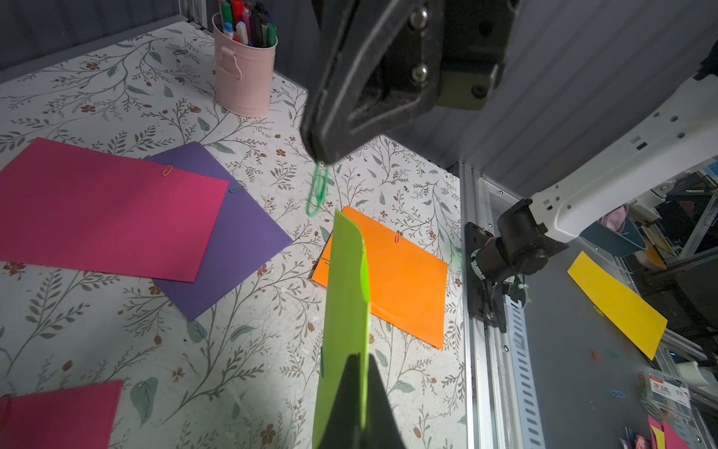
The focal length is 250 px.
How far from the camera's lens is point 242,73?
0.396 metres

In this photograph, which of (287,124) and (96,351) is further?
(287,124)

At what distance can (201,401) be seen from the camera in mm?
237

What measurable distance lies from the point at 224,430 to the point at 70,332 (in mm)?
162

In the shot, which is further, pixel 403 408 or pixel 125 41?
pixel 125 41

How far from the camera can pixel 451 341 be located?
0.377 m

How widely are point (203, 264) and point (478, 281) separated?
432mm

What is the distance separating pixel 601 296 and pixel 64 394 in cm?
89.4

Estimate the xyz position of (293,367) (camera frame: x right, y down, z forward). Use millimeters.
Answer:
(-73, 150, 281)

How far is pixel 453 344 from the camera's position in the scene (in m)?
0.376

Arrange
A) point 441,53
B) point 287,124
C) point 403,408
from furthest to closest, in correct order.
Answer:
point 287,124 → point 403,408 → point 441,53

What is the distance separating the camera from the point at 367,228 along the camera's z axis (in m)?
0.427

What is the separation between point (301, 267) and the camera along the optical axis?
13.68 inches

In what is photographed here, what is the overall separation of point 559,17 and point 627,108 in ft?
0.782

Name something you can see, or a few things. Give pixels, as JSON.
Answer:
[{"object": "green paperclip", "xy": [318, 188]}]

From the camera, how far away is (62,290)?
240 mm

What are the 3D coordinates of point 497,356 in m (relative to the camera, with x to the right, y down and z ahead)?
(0.218, 0.195, 0.394)

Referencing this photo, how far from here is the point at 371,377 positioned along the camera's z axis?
0.080 metres
